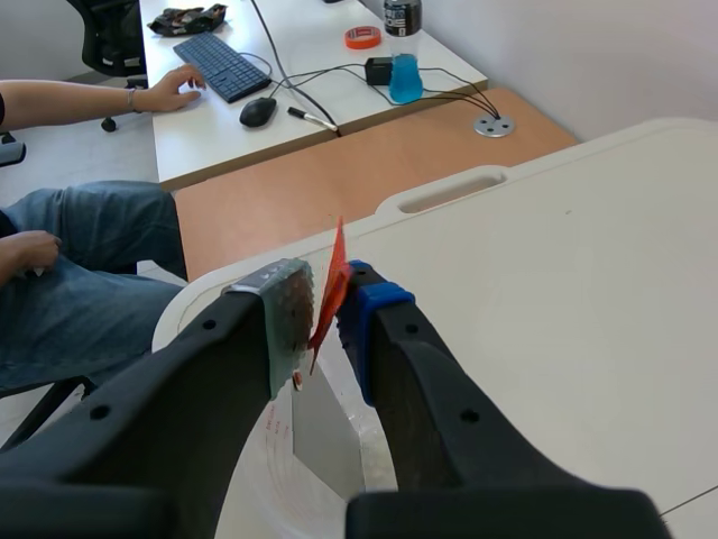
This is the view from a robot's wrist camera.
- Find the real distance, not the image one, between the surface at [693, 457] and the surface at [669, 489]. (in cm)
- 2.4 centimeters
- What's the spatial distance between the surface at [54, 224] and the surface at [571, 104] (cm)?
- 110.0 centimeters
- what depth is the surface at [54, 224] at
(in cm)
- 97.8 centimeters
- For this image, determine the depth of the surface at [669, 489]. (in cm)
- 22.6 centimeters
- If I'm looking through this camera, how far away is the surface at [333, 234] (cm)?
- 37.0 centimeters
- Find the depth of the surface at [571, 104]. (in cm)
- 76.0 centimeters
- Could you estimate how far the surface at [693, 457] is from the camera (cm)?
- 23.4 centimeters
